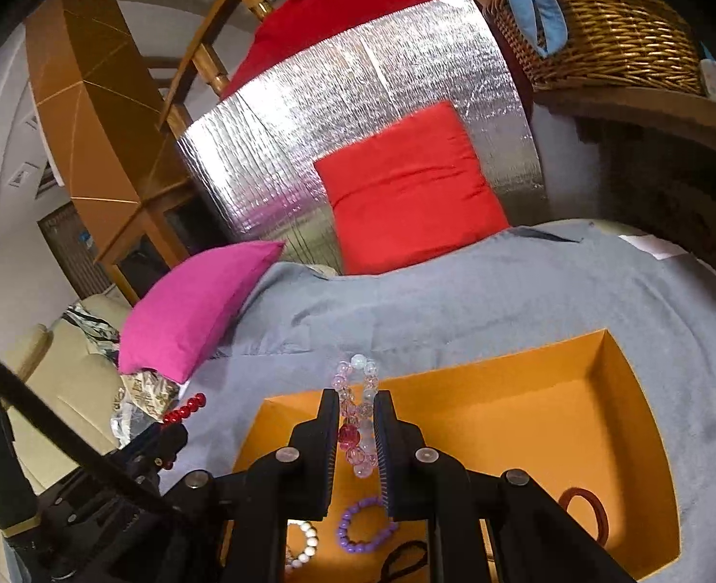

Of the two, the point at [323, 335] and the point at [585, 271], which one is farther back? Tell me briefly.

The point at [323, 335], I'd say.

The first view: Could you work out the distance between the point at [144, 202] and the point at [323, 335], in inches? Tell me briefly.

Close to 27.9 in.

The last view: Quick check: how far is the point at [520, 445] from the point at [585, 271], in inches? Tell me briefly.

I'd say 11.1 in.

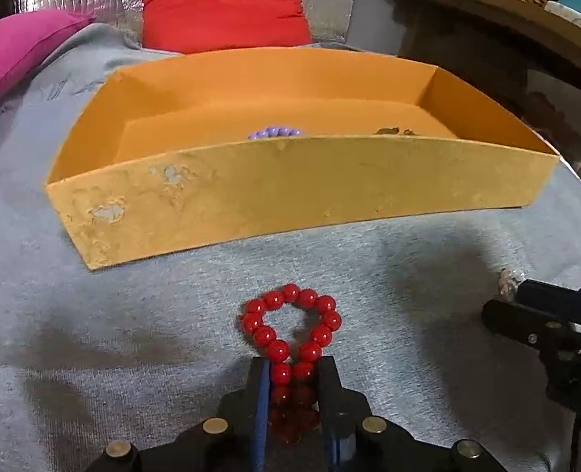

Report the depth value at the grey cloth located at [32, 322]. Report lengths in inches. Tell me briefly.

5.0 in, roughly.

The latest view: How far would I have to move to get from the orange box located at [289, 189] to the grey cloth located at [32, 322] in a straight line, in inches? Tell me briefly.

It comes to 6.3 in.

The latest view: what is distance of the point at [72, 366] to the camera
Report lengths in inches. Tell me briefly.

Its depth is about 4.5 in.

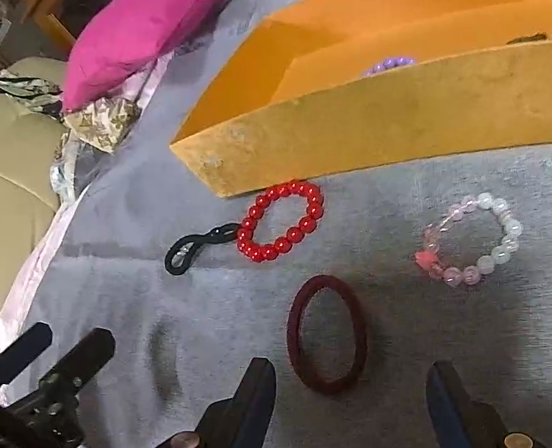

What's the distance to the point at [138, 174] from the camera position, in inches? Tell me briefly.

Its depth is about 18.2 in.

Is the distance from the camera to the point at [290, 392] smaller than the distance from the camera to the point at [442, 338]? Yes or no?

No

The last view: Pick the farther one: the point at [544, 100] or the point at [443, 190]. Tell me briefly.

The point at [443, 190], it's more distant.

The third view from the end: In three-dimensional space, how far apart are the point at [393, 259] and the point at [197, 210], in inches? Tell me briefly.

They're about 28.0 in apart.

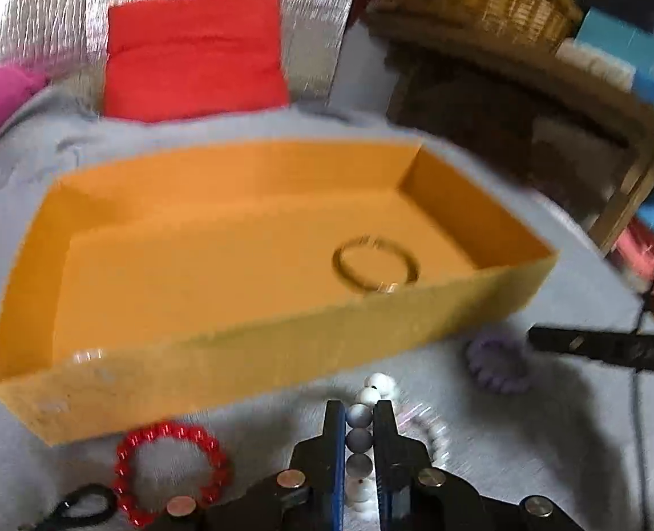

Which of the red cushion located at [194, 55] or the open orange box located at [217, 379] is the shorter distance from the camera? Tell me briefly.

That would be the open orange box.

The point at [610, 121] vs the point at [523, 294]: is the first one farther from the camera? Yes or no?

Yes

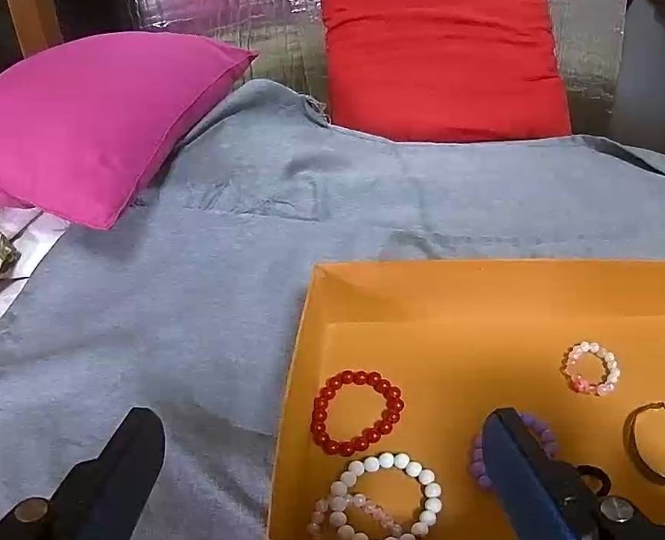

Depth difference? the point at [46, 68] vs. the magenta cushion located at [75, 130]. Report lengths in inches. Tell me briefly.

2.9 in behind.

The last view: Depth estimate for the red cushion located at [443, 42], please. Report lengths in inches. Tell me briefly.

It's about 26.7 in away.

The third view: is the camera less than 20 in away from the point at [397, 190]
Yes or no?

Yes

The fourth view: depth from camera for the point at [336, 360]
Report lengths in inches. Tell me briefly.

Estimated at 7.2 in.

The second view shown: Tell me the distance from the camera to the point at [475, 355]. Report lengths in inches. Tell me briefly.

5.2 in.

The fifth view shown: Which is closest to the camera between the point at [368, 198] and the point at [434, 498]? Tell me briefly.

The point at [434, 498] is nearer.

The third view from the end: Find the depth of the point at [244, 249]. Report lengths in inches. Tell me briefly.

The camera is 9.7 in from the point at [244, 249].

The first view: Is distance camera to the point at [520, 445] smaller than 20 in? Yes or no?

Yes

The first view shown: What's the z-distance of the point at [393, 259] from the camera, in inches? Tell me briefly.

Around 25.3 in.

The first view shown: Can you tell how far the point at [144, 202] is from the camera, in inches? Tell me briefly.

Close to 27.3 in.

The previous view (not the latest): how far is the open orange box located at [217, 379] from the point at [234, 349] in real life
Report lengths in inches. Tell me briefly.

roughly 0.9 in

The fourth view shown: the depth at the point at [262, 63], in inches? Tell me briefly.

It's about 26.2 in away.

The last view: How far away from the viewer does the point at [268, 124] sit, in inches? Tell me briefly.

Close to 22.0 in.

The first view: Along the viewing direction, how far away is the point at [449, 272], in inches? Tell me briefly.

19.5 in, roughly.

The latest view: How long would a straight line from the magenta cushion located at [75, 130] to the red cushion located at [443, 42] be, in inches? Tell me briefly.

That's roughly 22.1 in.

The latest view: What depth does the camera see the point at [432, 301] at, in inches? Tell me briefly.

13.5 in.

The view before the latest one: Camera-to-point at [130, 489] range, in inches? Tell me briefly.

It's about 4.9 in away.

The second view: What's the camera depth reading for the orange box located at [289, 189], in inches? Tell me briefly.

Close to 6.2 in.

